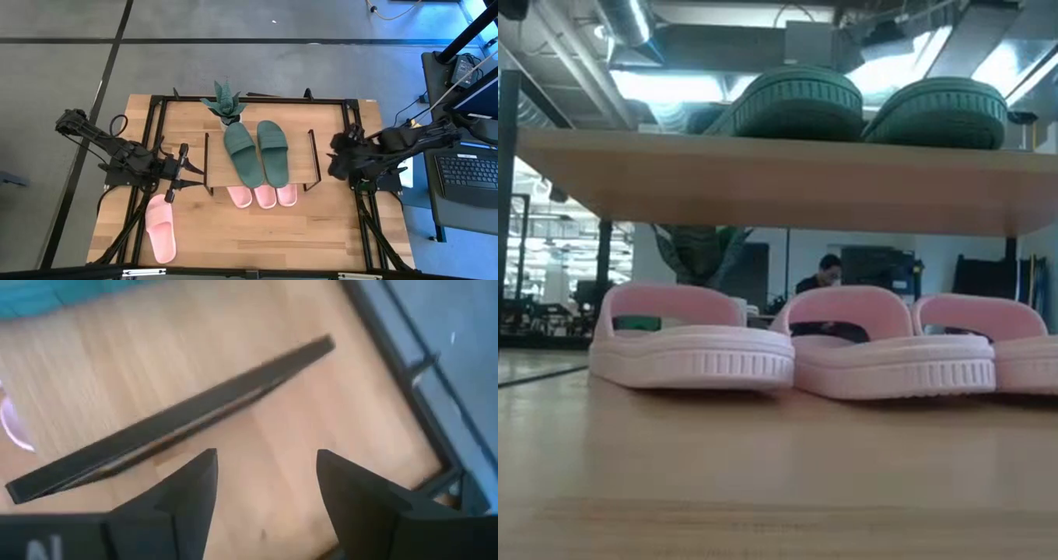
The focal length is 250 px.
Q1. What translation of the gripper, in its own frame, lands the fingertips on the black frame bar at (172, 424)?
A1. left: 5.5 centimetres / up: 0.1 centimetres / forward: 4.2 centimetres

